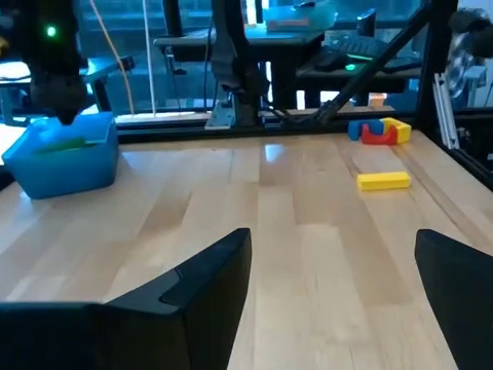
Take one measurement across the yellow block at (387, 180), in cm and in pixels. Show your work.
True span ≈ 7.6 cm
Edges: (357, 182), (410, 179)
Span in the image = √((410 − 357)² + (182 − 179)²) = 53 px
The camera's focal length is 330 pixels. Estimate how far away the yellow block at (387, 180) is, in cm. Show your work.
Distance = focal length × true span ÷ span in the image = 330 × 7.6 ÷ 53 = 47.3 cm
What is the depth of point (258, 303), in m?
0.300
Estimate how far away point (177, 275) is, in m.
0.071
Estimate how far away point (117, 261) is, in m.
0.351
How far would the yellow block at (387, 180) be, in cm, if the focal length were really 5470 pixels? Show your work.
Distance = focal length × true span ÷ span in the image = 5470 × 7.6 ÷ 53 = 784.4 cm
